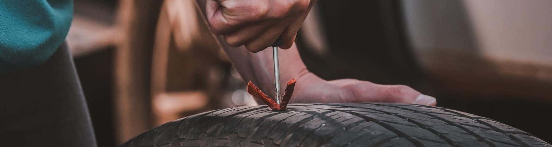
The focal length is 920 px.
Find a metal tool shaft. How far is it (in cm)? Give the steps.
Position in the image: (276, 73)
Opposite edges: (275, 46), (278, 104)
Span in the image = sqrt((278 - 275)^2 + (104 - 46)^2) = 58 px
Real span: about 5.5 cm
Depth = focal length * real span / span in the image = 920 * 5.5 / 58 = 87.2 cm
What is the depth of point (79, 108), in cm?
108.5
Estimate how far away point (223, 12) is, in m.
0.787
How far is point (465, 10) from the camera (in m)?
1.228
